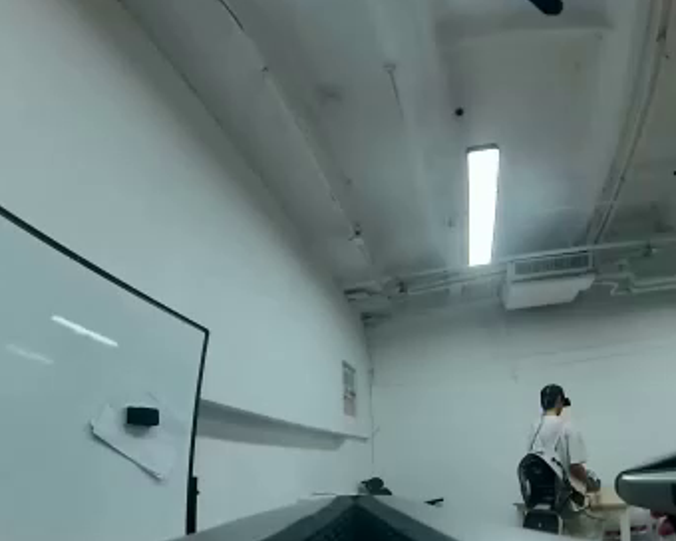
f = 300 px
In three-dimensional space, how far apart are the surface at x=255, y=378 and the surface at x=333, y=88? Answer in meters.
2.01
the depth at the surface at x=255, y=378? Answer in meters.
1.67
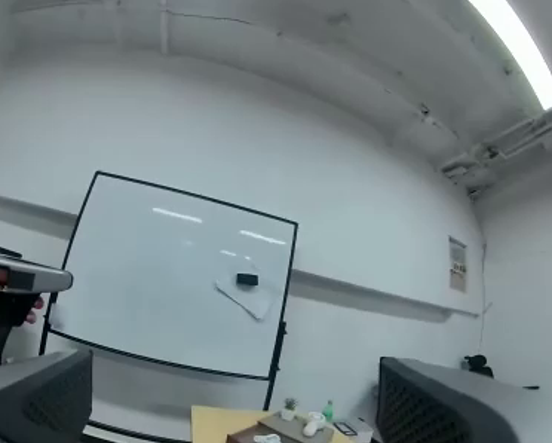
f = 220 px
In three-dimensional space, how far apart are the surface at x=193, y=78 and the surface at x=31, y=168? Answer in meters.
1.48
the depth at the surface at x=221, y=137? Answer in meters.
1.62
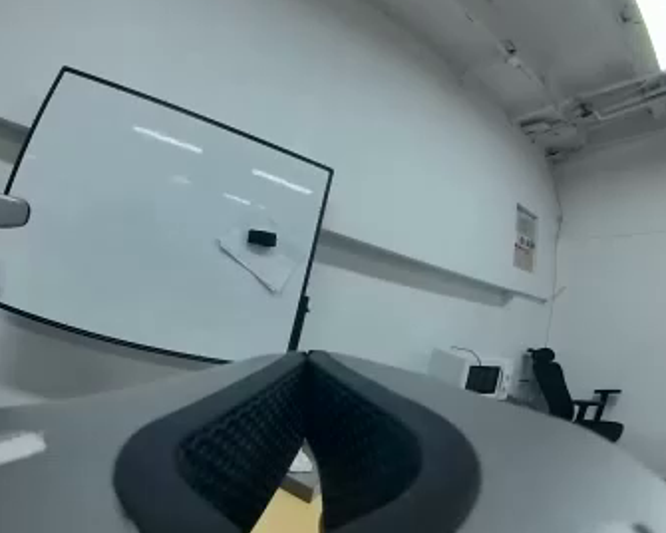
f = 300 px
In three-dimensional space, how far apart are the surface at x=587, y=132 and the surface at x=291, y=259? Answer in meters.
3.51
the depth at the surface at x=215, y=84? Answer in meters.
1.21
